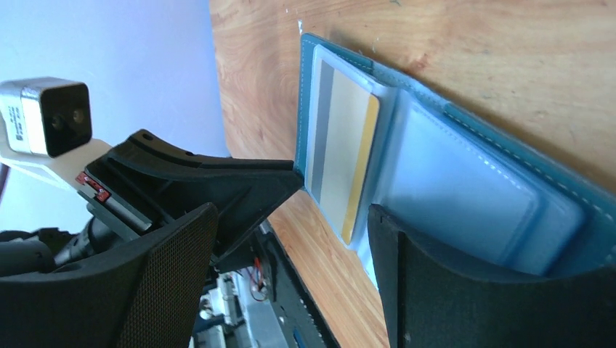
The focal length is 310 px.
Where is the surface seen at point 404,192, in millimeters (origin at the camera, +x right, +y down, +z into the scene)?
(38, 8, 121)

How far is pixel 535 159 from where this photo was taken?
7.7cm

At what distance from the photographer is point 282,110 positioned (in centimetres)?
27.5

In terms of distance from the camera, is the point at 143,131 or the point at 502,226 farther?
the point at 143,131

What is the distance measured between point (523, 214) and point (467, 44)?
52 millimetres

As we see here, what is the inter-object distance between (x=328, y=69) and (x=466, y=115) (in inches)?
2.86

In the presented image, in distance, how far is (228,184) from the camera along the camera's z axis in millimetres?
210

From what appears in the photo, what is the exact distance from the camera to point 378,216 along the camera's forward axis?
130mm

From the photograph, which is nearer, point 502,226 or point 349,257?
point 502,226

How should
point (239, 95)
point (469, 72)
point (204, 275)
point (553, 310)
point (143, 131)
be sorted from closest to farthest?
point (553, 310), point (469, 72), point (204, 275), point (143, 131), point (239, 95)

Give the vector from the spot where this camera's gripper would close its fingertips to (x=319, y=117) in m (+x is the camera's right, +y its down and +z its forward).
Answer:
(0.014, -0.049, 0.018)

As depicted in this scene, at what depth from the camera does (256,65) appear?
33.6 cm

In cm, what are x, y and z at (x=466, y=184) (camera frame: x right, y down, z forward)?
(4.8, 0.4, 9.2)

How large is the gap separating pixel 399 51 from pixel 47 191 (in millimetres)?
760

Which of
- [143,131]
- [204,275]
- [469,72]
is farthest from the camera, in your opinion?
[143,131]

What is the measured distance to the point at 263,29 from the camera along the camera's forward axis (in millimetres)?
290

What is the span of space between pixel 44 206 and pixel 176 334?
2.383ft

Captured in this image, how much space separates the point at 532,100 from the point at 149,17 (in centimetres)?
68.7

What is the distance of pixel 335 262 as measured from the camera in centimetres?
21.9

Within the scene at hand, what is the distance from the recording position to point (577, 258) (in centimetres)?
7.1

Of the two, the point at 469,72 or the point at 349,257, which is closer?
the point at 469,72

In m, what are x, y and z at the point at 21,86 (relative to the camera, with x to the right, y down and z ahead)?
(-0.158, -0.048, 0.172)

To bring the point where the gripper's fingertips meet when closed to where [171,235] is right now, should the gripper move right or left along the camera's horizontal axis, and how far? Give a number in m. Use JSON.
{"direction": "left", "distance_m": 0.037}

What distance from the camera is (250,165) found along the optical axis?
0.218 m

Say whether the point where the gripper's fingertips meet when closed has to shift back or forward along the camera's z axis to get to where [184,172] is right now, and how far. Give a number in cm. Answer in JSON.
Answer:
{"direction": "forward", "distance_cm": 5.4}

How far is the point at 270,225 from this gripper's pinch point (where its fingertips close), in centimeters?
27.4

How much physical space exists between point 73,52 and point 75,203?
30.5 cm
